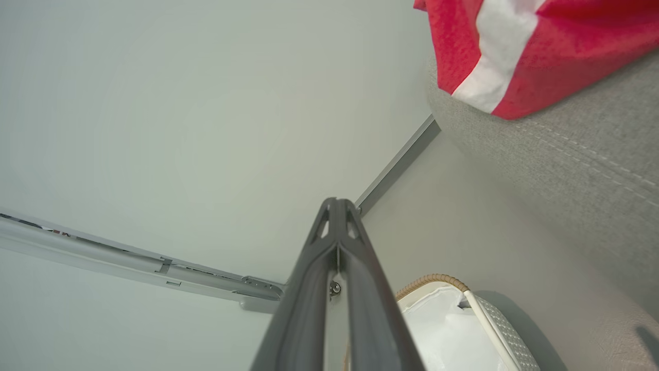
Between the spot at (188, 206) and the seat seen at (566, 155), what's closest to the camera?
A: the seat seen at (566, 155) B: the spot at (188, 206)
A: the seat seen at (566, 155)
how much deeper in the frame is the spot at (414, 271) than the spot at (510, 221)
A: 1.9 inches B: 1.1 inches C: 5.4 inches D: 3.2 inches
C: 5.4 inches
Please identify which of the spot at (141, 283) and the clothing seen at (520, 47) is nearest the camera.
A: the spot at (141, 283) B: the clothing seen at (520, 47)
B: the clothing seen at (520, 47)
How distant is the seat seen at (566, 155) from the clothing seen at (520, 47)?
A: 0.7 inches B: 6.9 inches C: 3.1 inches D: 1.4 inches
C: 3.1 inches
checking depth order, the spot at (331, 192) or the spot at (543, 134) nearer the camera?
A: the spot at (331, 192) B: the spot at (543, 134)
B: the spot at (543, 134)
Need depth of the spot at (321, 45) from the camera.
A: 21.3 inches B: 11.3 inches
A: 21.3 inches
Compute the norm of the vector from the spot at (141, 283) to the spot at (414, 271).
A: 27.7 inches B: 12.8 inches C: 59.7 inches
A: 27.7 inches
